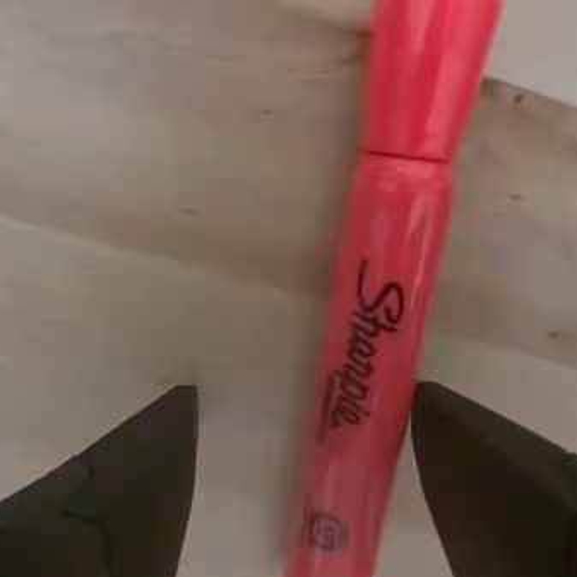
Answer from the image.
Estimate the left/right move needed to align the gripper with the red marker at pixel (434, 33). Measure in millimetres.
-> Right 14 millimetres
